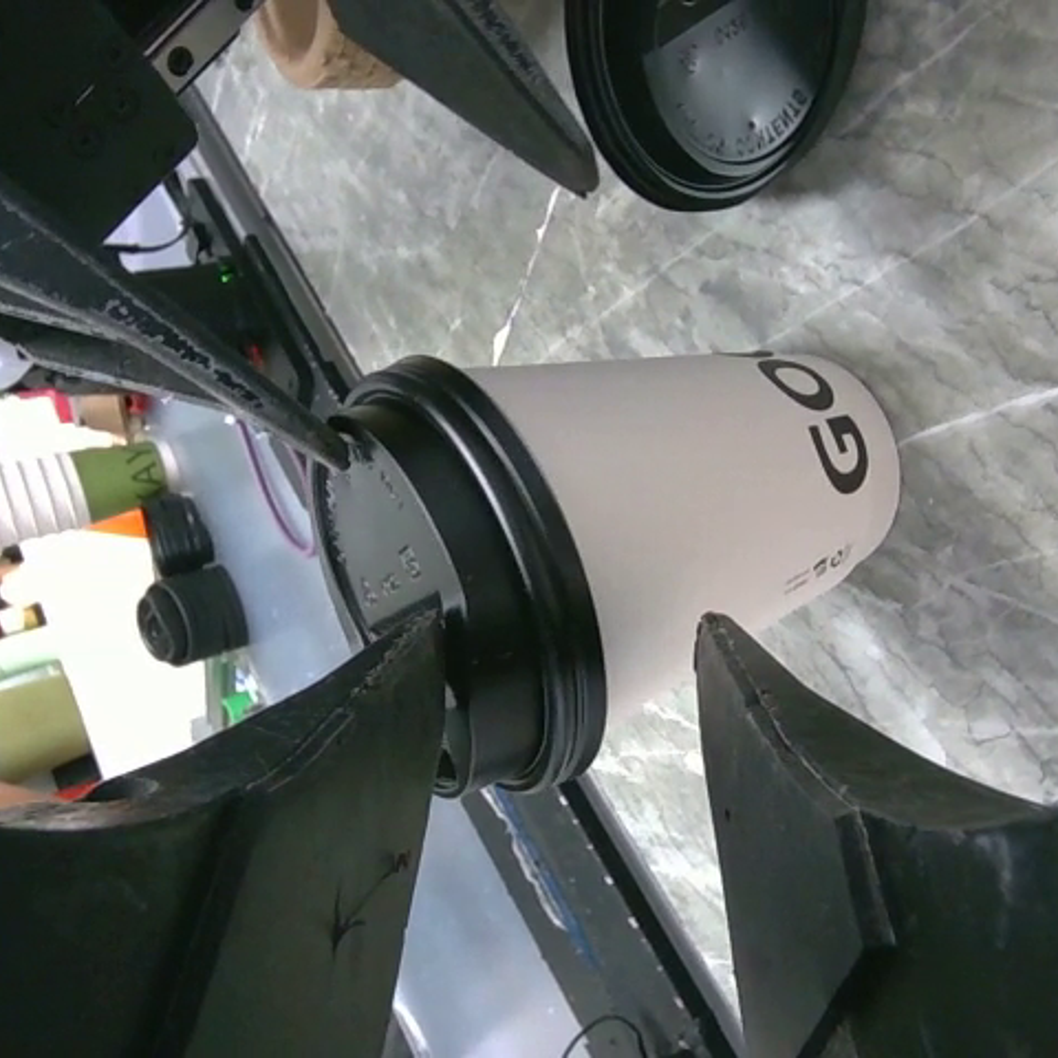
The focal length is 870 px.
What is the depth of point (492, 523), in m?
0.14
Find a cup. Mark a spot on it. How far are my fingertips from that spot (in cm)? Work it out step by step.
Where the fingertips would meet: pixel (569, 631), depth ≈ 14.9 cm
Cup: pixel (580, 508), depth ≈ 14.8 cm
Ahead = object depth − fingertip depth = 14.8 − 14.9 = -0.1 cm
Right of the fingertips ≈ 0.2 cm
Down from the fingertips ≈ -2.1 cm
Total distance = √(ahead² + right² + down²) = √((-0.1)² + 0.2² + (-2.1)²) = 2.1 cm
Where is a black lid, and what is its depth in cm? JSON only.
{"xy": [704, 93], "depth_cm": 22.6}
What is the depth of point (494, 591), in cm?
14.2
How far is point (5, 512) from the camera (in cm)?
83.9
